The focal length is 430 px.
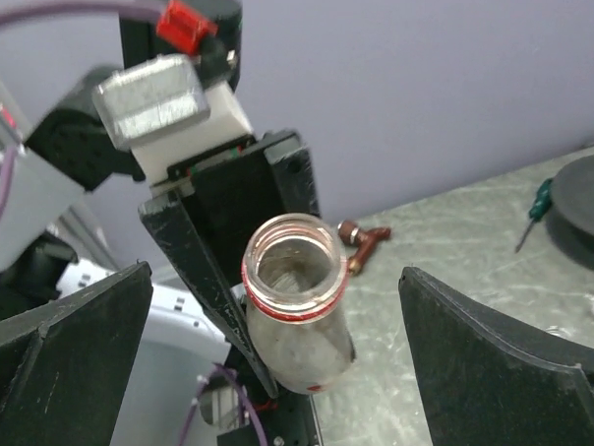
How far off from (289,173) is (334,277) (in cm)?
8.0

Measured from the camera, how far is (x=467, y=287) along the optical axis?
0.616 metres

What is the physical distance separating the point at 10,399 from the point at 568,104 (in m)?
0.876

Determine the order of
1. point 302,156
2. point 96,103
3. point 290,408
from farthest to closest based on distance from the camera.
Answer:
point 290,408 > point 302,156 > point 96,103

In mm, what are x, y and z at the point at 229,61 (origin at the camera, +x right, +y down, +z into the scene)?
(-29, -69, 182)

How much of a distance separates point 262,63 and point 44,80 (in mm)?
297

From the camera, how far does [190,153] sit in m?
0.213

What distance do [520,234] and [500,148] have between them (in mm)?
183

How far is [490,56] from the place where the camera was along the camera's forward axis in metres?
0.656

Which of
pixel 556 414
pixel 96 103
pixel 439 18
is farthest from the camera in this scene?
pixel 439 18

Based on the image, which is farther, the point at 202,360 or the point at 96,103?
the point at 202,360

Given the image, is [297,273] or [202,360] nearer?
[297,273]

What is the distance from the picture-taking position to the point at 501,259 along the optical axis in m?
0.639

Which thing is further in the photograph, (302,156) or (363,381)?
(363,381)

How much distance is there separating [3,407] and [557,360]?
94 millimetres

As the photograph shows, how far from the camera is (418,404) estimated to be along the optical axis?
515 millimetres

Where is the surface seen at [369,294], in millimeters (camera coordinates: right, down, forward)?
(109, 109, 650)

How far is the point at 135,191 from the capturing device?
0.691 metres

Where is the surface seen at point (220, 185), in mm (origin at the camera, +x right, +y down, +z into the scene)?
(-39, -19, 219)

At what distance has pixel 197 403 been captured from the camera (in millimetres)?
576

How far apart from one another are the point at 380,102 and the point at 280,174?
50.2 cm

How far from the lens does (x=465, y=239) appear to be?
0.682 meters

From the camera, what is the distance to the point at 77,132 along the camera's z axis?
27.8cm
